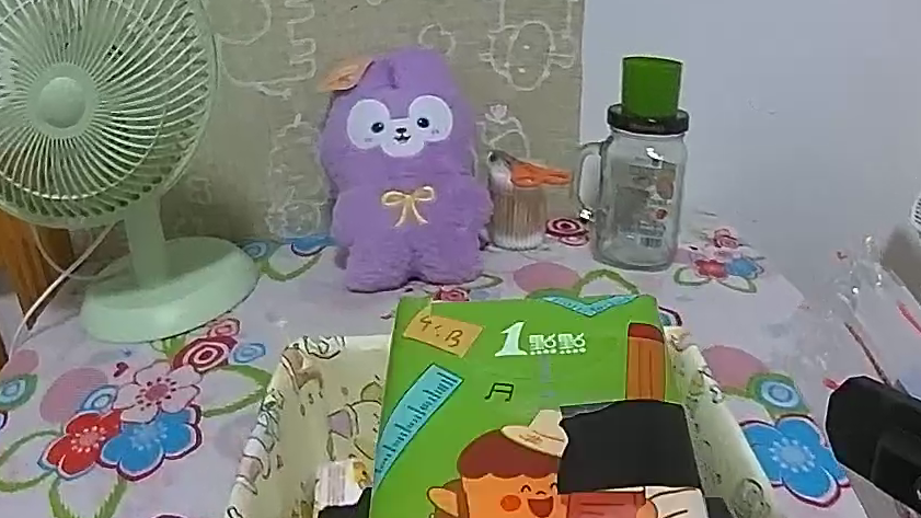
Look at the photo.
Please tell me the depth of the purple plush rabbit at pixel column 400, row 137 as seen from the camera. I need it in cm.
Depth: 55.2 cm.
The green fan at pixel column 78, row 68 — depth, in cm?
I'd estimate 34.3 cm.
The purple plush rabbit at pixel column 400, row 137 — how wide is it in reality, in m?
That'd be about 0.125 m.
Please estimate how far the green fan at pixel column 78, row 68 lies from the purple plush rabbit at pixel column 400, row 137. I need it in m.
Just about 0.279 m.
